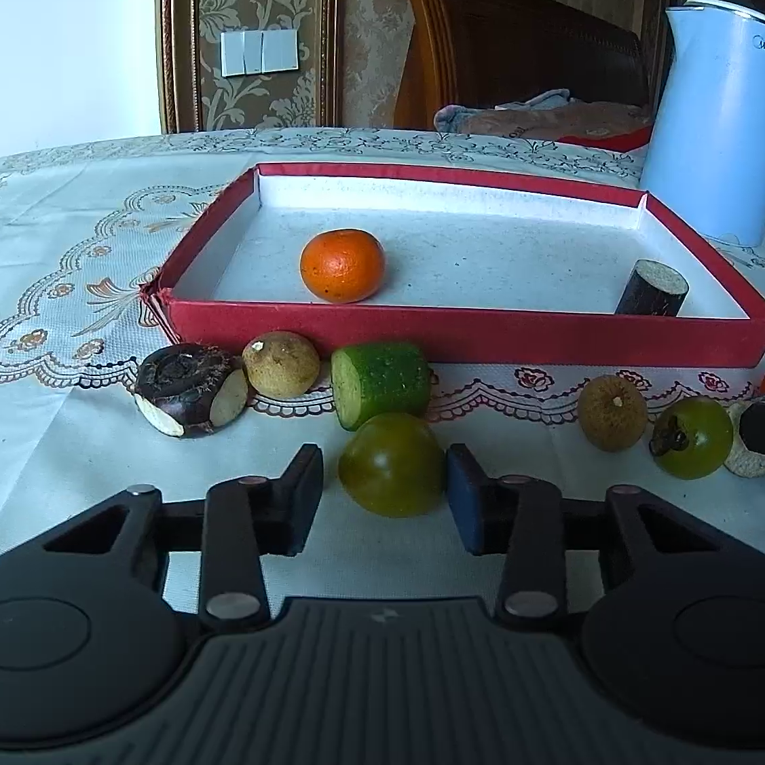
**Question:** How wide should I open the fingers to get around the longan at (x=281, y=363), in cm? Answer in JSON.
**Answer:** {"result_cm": 3.2}

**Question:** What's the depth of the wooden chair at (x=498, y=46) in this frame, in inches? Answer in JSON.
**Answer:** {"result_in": 50.8}

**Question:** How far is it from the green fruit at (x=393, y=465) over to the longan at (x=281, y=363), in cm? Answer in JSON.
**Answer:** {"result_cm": 7.3}

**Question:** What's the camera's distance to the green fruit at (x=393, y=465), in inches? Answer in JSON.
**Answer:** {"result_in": 5.5}

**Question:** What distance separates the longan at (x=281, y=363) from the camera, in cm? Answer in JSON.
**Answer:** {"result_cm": 19.5}

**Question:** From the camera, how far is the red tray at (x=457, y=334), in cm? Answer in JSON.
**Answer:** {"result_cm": 21.8}

